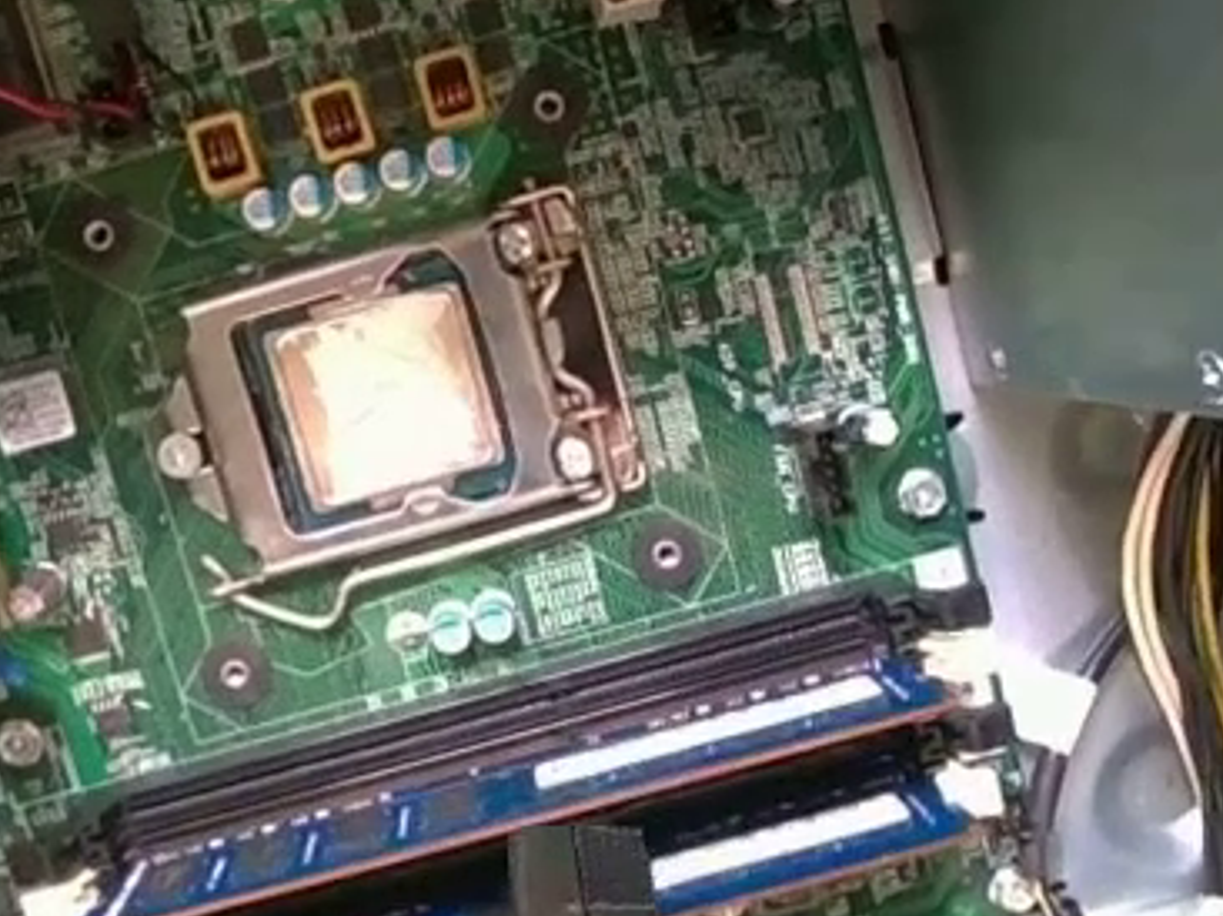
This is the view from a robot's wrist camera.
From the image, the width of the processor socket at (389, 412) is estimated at 51 millimeters.
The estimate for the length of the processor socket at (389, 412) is 72 millimeters.
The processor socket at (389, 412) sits 212 millimeters from the camera.
